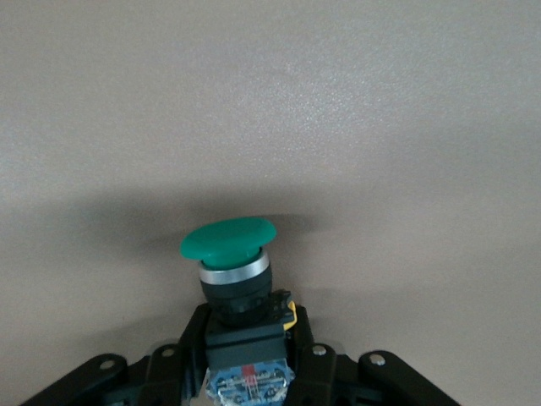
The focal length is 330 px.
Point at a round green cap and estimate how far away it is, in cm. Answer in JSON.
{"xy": [228, 244], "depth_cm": 12.8}
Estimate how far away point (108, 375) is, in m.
0.103
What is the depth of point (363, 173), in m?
0.148
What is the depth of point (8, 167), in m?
0.141
